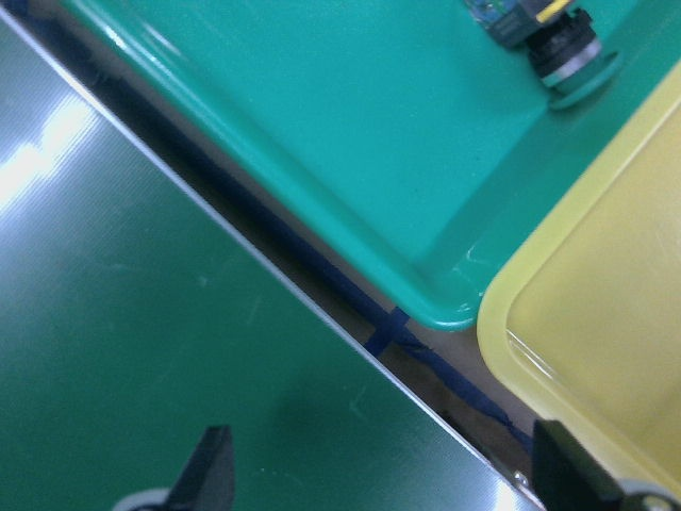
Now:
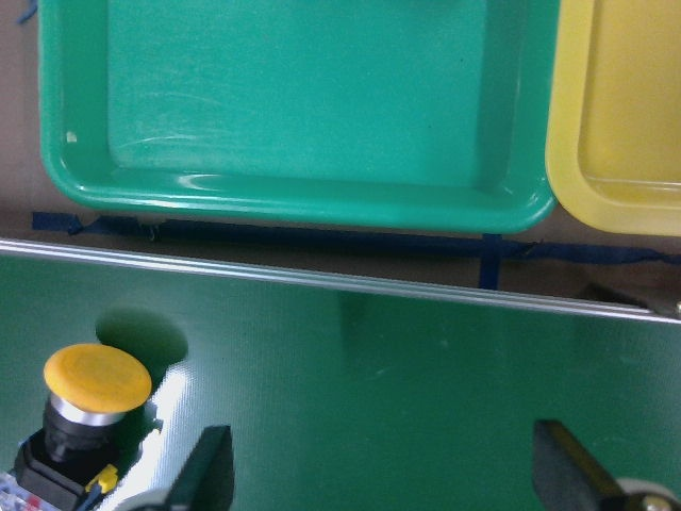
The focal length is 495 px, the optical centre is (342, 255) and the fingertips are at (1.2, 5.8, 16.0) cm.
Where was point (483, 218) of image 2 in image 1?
[407, 294]
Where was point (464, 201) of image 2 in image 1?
[399, 268]
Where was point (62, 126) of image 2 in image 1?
out of view
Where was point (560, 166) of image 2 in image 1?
[499, 297]
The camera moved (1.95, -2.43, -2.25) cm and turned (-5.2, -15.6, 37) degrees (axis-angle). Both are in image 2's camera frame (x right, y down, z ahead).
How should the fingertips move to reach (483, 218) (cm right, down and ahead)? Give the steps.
Same point in image 1: (407, 294)
Lens distortion: small
Corrected for the turn = (407, 294) rotated by (5.2, 15.6, -37) degrees = (540, 158)
Parallax in y = 158 − 218 = -60 px
Pixels from centre = 158 − 255 = -97 px
Depth = (focal length × move down − pixels from centre × move ahead) ÷ parallax = (495 × (-2.43) − (-97) × (-2.25)) ÷ (-60) = (-1202.85 − 218.25) ÷ (-60) = -1421.1 ÷ (-60) = 23.7 cm
Right of the camera = (x − centre x) × depth ÷ focal length = (483 − 342) × 23.7 ÷ 495 = 6.8 cm
Down from the camera = (y − centre y) × depth ÷ focal length = (218 − 255) × 23.7 ÷ 495 = -1.8 cm
Offset = (right, down, depth) − fingertips = (6.8, -1.8, 23.7) − (1.2, 5.8, 16.0) = (5.6, -7.6, 7.7) cm
Between the fingers? no
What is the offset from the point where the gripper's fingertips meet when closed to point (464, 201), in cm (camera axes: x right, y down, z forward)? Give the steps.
Same point in image 1: (399, 268)
Lens distortion: small
Corrected for the turn = (399, 268) rotated by (5.2, 15.6, -37) degrees = (516, 141)
Parallax in y = 141 − 201 = -60 px
Pixels from centre = 141 − 255 = -114 px
Depth = (focal length × move down − pixels from centre × move ahead) ÷ parallax = (495 × (-2.43) − (-114) × (-2.25)) ÷ (-60) = (-1202.85 − 256.5) ÷ (-60) = -1459.35 ÷ (-60) = 24.3 cm
Right of the camera = (x − centre x) × depth ÷ focal length = (464 − 342) × 24.3 ÷ 495 = 6.0 cm
Down from the camera = (y − centre y) × depth ÷ focal length = (201 − 255) × 24.3 ÷ 495 = -2.7 cm
Offset = (right, down, depth) − fingertips = (6.0, -2.7, 24.3) − (1.2, 5.8, 16.0) = (4.8, -8.5, 8.3) cm
Between the fingers? no
